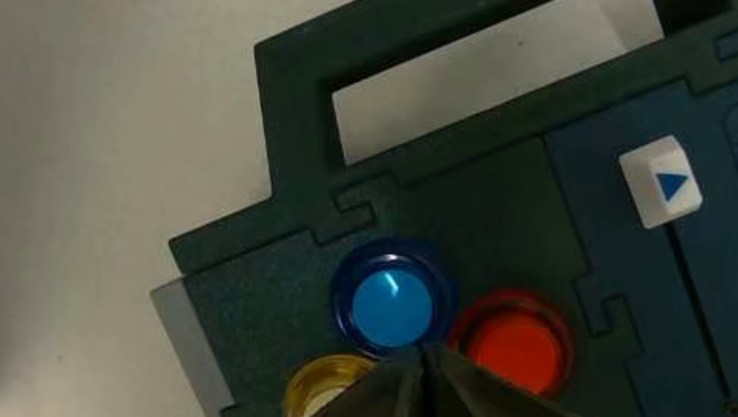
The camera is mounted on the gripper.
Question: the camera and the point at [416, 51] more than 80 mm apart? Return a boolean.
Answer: true

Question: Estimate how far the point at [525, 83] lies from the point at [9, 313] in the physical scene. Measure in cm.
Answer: about 22.9 cm

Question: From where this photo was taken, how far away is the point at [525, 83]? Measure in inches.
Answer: about 9.9 in

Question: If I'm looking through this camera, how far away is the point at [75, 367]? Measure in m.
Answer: about 0.271 m

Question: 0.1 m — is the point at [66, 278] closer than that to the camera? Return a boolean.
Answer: false

